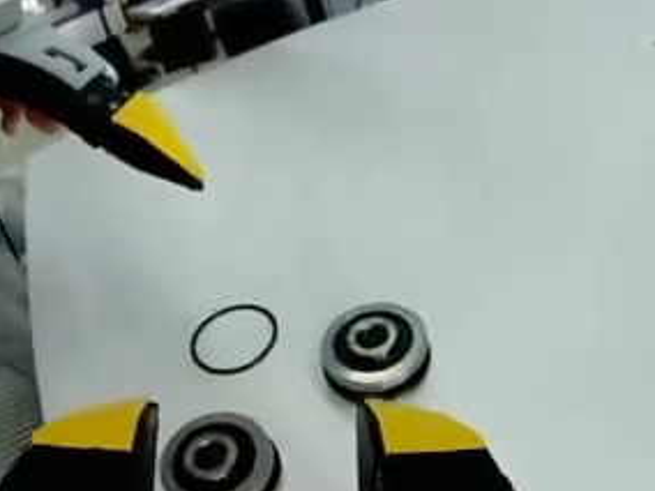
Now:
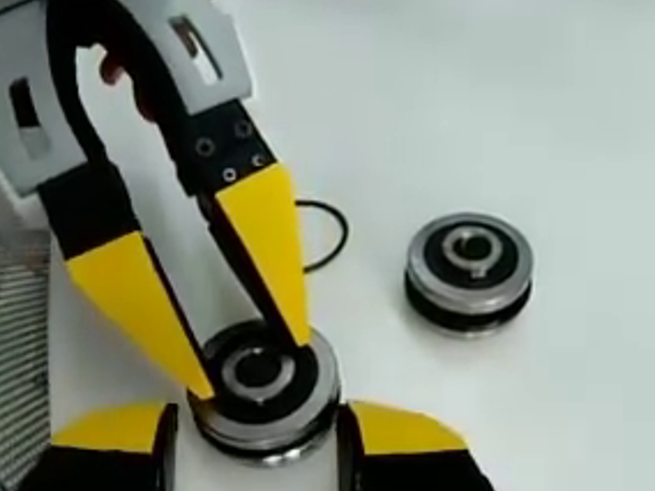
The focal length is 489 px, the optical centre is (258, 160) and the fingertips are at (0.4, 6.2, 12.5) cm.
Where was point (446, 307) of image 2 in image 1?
[356, 389]
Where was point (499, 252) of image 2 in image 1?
[395, 336]
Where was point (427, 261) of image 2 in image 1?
[337, 353]
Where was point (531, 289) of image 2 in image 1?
[430, 357]
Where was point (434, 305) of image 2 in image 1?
[347, 388]
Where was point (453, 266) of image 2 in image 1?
[357, 355]
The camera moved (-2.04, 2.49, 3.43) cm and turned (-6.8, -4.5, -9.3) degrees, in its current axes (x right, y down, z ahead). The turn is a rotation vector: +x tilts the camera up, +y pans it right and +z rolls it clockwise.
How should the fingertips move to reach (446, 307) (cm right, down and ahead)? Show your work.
Same point in image 1: (356, 389)
Lens distortion: too large to triangulate
Depth by eye ≈ 13.3 cm
Right of the camera ≈ 5.6 cm
Down from the camera ≈ 4.4 cm
Offset = (right, down, depth) − fingertips = (5.6, 4.4, 13.3) − (0.4, 6.2, 12.5) = (5.2, -1.8, 0.8) cm
Would closing now pinch that exact spot? no
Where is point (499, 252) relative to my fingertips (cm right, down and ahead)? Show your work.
Same point in image 1: (395, 336)
Lens distortion: too large to triangulate
Depth by eye ≈ 13.5 cm
Right of the camera ≈ 7.4 cm
Down from the camera ≈ 2.8 cm
Offset = (right, down, depth) − fingertips = (7.4, 2.8, 13.5) − (0.4, 6.2, 12.5) = (7.0, -3.4, 1.0) cm
Would closing now pinch that exact spot? no
